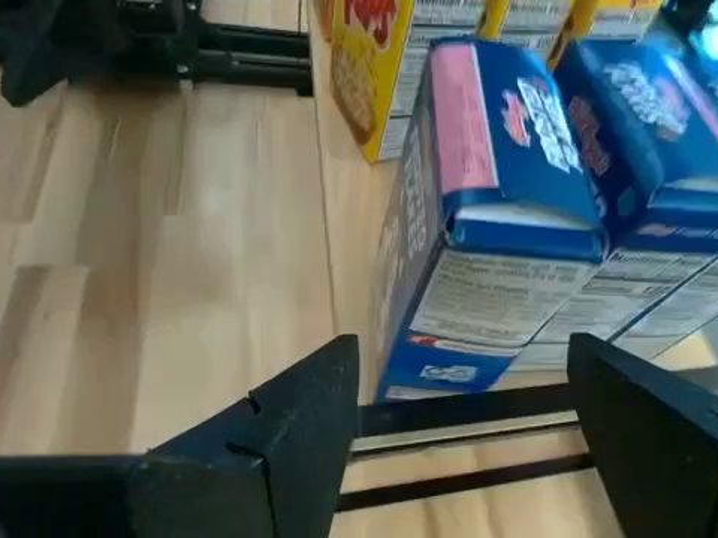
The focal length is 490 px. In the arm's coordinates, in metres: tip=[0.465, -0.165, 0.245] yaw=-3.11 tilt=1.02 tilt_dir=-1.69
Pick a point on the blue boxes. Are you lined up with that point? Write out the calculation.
Blue boxes: pixel (519, 224)
Spot straight below the gripper: (405, 446)
Error right in the image ≈ 0.007 m
Error up in the image ≈ 0.024 m
Image right, in the arm's axes = (cos(yaw), sin(yaw)) = (cos(-3.11), sin(-3.11)) = (-1.000, -0.032)
Image up, in the arm's axes = (-sin(yaw), cos(yaw)) = (0.032, -1.000)
Move = error right × image right + error up × image up = 0.007 × (-1.000, -0.032) + 0.024 × (0.032, -1.000) = (-0.006, -0.024) m
Target = tip + move = (0.465, -0.165) + (-0.006, -0.024) = (0.459, -0.189) m
Length of the move = √((-0.006)² + (-0.024)²) = 0.025 m
Lined up (within 0.02 m)? 0.025 ≥ 0.02, so no
